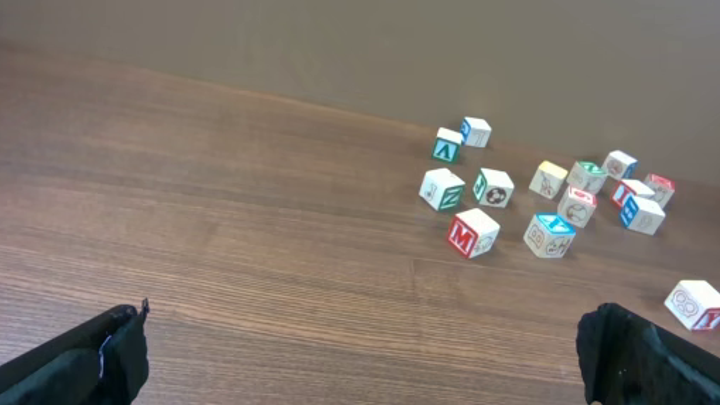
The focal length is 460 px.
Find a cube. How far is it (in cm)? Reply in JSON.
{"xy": [698, 305], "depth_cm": 38.3}
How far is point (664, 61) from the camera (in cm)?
59.7
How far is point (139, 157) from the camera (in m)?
0.423
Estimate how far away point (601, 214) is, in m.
0.535
